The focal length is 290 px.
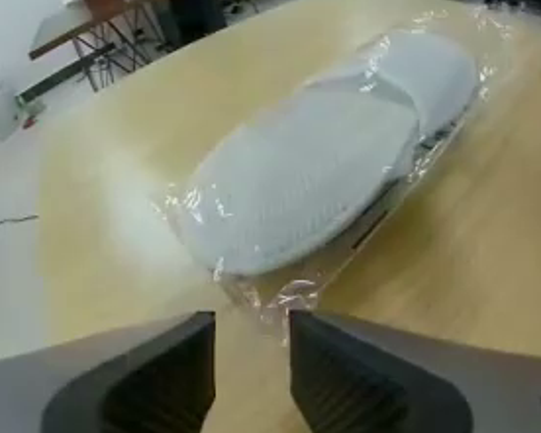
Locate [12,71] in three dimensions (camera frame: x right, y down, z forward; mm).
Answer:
(-2465, -1309, 2015)

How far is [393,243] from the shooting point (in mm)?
164

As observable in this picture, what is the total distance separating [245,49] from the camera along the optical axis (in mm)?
342

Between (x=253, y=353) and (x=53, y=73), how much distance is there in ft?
11.081

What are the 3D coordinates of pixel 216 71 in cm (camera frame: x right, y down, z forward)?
(-6.3, -17.1, 31.9)

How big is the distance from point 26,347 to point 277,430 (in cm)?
138.2

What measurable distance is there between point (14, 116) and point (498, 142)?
318.8 centimetres

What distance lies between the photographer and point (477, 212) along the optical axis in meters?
0.163

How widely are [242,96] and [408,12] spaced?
29.1cm

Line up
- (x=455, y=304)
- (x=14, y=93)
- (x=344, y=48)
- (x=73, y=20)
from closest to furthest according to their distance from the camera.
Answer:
1. (x=455, y=304)
2. (x=344, y=48)
3. (x=73, y=20)
4. (x=14, y=93)

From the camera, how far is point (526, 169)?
0.562ft

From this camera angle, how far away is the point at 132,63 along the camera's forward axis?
2.213 meters

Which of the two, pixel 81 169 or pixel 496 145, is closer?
pixel 496 145

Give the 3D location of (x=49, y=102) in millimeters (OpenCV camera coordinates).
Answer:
(-2067, -1012, 2210)

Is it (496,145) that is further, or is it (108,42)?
(108,42)

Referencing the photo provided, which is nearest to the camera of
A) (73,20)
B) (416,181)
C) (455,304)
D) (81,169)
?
(455,304)

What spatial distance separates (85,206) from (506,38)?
1.621 ft

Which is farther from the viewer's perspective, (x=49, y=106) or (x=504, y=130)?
(x=49, y=106)

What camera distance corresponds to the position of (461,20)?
30.9cm

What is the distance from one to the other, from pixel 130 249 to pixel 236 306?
87 mm

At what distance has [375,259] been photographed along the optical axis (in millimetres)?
161

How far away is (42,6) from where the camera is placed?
182.7cm

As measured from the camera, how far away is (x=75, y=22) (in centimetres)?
81.7
